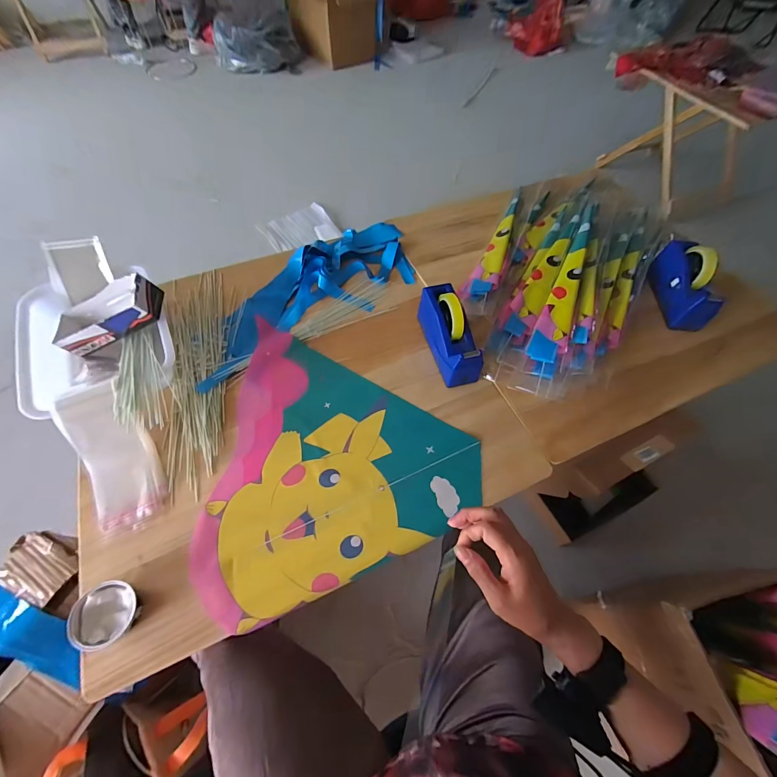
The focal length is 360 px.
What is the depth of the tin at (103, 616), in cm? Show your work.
Endpoints: (68, 639), (137, 595)
Physical size ≈ 11.6 cm
Size in the image = √((137 - 68)² + (639 - 595)²) = 82 px
Depth = focal length × physical size / size in the image = 360 × 11.6 / 82 = 50.9 cm
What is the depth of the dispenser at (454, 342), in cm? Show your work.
Endpoints: (428, 286), (469, 384)
Physical size ≈ 21.9 cm
Size in the image = √((469 - 428)² + (384 - 286)²) = 106 px
Depth = focal length × physical size / size in the image = 360 × 21.9 / 106 = 74.4 cm
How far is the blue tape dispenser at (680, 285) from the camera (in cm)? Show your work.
Endpoints: (684, 240), (684, 331)
Physical size ≈ 21.6 cm
Size in the image = 331 - 240 = 91 px
Depth = focal length × physical size / size in the image = 360 × 21.6 / 91 = 85.5 cm
